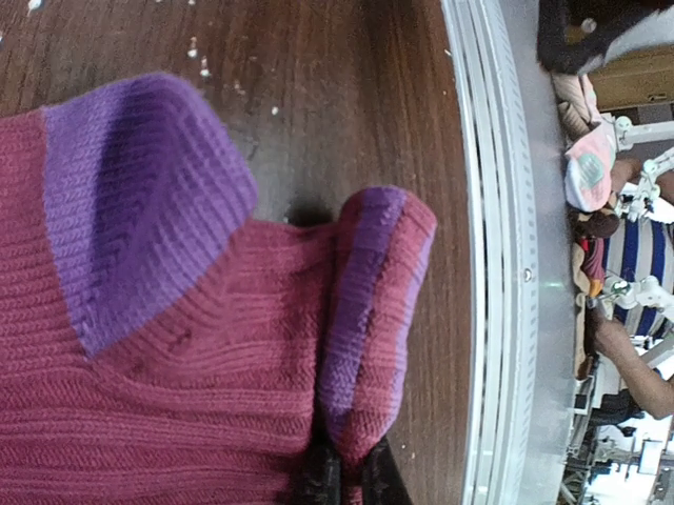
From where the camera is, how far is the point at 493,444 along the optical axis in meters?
0.21

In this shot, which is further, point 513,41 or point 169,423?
point 513,41

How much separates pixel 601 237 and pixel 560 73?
0.44 metres

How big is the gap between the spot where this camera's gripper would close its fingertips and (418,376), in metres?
0.05

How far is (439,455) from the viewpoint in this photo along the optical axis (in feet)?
0.51

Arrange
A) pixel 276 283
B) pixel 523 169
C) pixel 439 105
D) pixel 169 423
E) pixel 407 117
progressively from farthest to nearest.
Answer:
pixel 523 169
pixel 439 105
pixel 407 117
pixel 276 283
pixel 169 423

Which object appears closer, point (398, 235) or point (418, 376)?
point (398, 235)

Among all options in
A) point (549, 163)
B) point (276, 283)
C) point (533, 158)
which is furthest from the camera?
point (549, 163)

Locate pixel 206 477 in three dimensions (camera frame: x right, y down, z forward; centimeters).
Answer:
(-3.1, 4.8, 6.6)

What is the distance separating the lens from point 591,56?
80 millimetres

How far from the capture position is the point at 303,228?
0.09 meters

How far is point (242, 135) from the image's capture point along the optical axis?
0.272 ft

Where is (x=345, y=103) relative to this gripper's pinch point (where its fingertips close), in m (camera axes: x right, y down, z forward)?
(-0.001, -0.106, 0.017)

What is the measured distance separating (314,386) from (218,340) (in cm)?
2.7

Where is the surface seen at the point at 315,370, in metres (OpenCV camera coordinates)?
(-0.007, 0.026, 0.082)

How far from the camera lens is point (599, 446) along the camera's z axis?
1969 mm

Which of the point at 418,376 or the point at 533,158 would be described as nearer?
the point at 418,376

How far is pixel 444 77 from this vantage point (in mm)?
166

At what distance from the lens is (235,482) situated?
0.07 m

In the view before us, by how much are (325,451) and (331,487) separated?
0.044 feet

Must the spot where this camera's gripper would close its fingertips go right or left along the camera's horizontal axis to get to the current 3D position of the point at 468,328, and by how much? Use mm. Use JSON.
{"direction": "right", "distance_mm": 62}

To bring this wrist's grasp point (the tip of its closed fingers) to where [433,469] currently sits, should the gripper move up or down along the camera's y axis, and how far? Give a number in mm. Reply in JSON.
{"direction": "down", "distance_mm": 49}

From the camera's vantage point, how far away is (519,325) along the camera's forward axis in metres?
0.23

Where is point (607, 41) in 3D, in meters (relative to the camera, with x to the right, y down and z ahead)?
(0.085, -0.072, 0.078)

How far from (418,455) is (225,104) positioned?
0.15 metres

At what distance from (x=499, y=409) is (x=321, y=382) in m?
0.19

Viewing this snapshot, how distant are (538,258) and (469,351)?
5.93 inches
